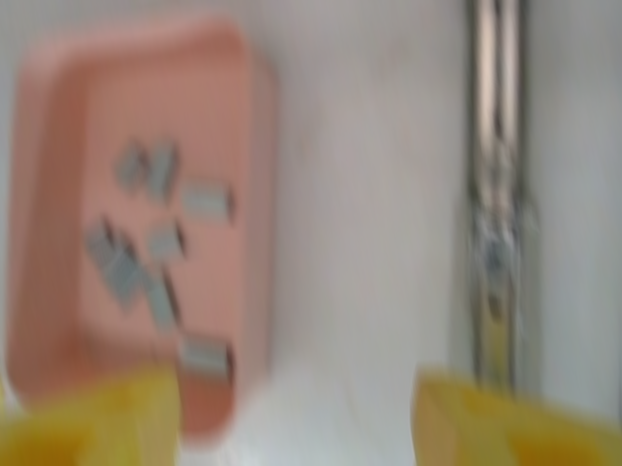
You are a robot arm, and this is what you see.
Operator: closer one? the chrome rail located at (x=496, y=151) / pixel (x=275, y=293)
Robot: the chrome rail located at (x=496, y=151)
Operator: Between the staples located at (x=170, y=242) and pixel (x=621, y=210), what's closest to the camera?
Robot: pixel (x=621, y=210)
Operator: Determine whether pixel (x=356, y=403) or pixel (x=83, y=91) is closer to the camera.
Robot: pixel (x=356, y=403)
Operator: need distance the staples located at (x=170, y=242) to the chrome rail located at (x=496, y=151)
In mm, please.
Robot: 159 millimetres
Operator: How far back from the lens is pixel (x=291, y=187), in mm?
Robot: 252 millimetres
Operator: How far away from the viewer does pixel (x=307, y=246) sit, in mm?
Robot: 250 millimetres
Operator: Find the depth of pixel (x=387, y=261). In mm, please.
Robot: 237 millimetres
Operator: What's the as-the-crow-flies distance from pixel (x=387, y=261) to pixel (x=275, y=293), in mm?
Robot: 56 millimetres
